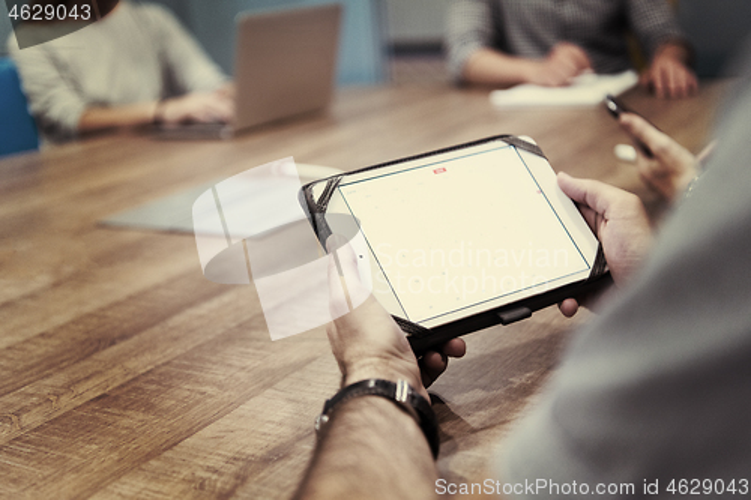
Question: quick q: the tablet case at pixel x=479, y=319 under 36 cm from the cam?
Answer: No.

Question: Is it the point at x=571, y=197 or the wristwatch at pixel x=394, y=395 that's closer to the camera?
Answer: wristwatch at pixel x=394, y=395

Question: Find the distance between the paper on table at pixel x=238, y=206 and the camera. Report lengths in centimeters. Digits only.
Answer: 102.3

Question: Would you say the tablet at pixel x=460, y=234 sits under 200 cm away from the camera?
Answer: Yes.

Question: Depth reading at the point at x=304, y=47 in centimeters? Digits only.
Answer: 151.8

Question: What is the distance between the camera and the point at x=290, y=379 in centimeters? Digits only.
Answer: 71.2

